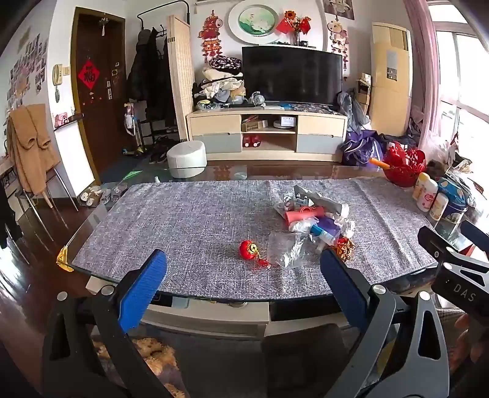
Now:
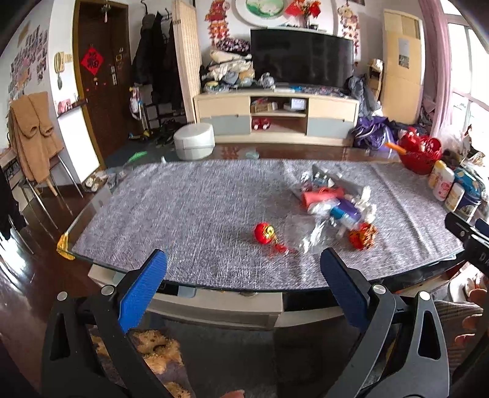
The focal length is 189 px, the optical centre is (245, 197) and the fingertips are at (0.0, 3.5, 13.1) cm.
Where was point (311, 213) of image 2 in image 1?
[292, 231]
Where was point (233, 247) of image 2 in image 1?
[220, 262]
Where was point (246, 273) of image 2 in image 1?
[232, 285]
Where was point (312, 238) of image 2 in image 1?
[292, 254]
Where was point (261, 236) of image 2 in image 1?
[245, 252]
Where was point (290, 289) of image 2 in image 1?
[273, 299]
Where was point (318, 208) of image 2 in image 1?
[298, 226]
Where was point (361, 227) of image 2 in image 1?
[338, 242]
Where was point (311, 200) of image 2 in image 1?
[292, 219]
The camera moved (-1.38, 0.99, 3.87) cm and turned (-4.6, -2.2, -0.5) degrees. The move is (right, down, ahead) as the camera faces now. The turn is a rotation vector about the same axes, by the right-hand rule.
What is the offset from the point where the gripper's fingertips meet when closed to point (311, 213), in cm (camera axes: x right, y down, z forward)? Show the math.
In image 1: (292, 231)
Lens distortion: too large to triangulate
Depth ≈ 34.0 cm
Right of the camera ≈ 12.5 cm
Down from the camera ≈ 3.1 cm
Offset = (right, down, depth) - fingertips = (12.5, 3.1, 34.0) - (0.0, 3.5, 13.1) = (12.5, -0.4, 20.9) cm
If I closed now, would that point be between the fingertips? no
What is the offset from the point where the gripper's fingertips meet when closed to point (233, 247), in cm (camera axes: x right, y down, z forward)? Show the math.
In image 1: (220, 262)
Lens distortion: small
Corrected for the turn = (220, 262) rotated by (4.6, 2.2, 0.5) degrees = (227, 245)
Disparity in x = 227 - 233 = -6 px, too small to triangulate
Depth ≈ 31.9 cm
Right of the camera ≈ -2.1 cm
Down from the camera ≈ 8.7 cm
Offset = (right, down, depth) - fingertips = (-2.1, 8.7, 31.9) - (0.0, 3.5, 13.1) = (-2.1, 5.2, 18.8) cm
If I closed now, would that point be between the fingertips? no
